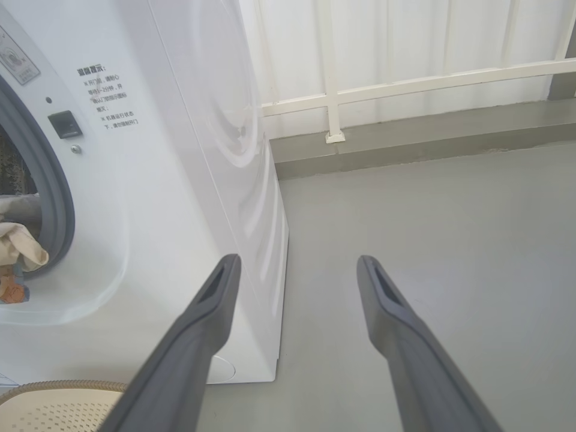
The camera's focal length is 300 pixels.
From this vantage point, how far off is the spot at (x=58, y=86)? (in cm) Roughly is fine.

Somewhere near 25 centimetres.

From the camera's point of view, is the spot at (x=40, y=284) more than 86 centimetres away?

no

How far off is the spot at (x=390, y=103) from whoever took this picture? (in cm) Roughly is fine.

The depth is 122 centimetres.

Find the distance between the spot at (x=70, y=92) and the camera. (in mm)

I'd say 229 millimetres.

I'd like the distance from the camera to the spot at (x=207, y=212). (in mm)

It's 303 millimetres away.

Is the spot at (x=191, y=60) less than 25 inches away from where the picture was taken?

yes

